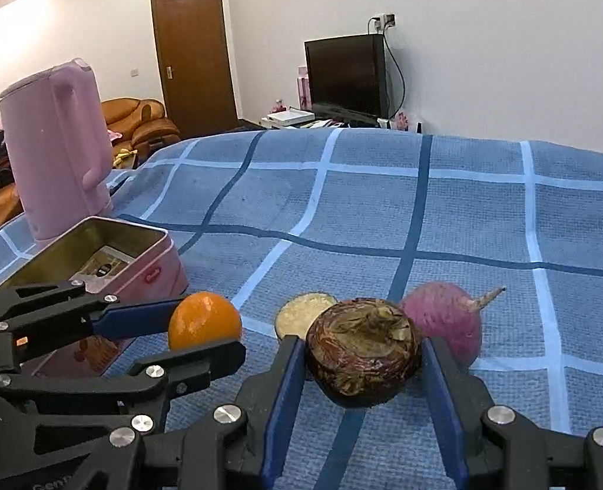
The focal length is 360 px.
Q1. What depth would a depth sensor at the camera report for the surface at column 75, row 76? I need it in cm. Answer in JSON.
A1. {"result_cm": 33.5}

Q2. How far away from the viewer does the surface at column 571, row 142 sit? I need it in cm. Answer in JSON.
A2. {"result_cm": 94.9}

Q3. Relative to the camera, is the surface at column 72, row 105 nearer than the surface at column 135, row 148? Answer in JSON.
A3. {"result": true}

